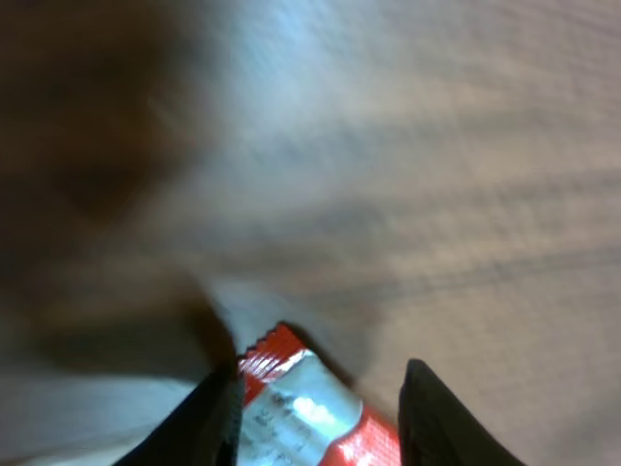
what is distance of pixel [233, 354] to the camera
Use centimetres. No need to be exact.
10
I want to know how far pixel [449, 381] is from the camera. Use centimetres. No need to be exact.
13
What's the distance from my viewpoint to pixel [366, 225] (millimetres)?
98
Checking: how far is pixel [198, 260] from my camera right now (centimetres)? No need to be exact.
9
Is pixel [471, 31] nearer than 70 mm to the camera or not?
No
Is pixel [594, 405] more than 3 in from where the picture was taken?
Yes
